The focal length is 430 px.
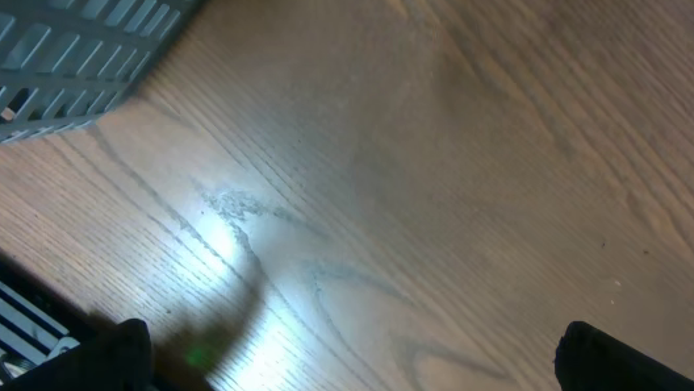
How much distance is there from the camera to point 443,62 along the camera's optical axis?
34.9 cm

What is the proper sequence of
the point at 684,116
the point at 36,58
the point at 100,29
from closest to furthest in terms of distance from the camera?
the point at 36,58 < the point at 100,29 < the point at 684,116

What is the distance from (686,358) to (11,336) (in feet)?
1.988

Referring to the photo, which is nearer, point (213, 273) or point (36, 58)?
point (36, 58)

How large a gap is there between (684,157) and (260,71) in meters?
0.365

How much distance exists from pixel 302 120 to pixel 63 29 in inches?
7.22

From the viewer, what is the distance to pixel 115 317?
1.286ft

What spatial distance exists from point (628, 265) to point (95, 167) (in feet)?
1.562

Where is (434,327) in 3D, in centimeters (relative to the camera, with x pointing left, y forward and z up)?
(-7.9, 38.7, -11.9)

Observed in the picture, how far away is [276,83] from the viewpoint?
35.4 cm

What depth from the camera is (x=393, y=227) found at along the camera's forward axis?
1.222 ft

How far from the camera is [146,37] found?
0.946 ft

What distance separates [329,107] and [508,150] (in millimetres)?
155

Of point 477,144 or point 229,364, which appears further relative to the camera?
point 229,364

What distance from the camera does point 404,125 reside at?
35.8cm

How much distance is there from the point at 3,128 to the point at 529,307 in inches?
15.87

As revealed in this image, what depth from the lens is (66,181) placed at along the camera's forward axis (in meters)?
0.372

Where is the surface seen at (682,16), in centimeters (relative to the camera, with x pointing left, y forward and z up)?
(-27.2, 33.8, 14.5)

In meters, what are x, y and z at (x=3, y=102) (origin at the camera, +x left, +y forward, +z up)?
(0.167, 0.207, 0.045)

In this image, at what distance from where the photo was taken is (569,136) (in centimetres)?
35.6

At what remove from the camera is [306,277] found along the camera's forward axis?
1.252 feet

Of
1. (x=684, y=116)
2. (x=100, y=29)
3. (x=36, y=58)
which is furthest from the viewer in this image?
(x=684, y=116)

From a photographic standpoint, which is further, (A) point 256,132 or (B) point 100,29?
(A) point 256,132
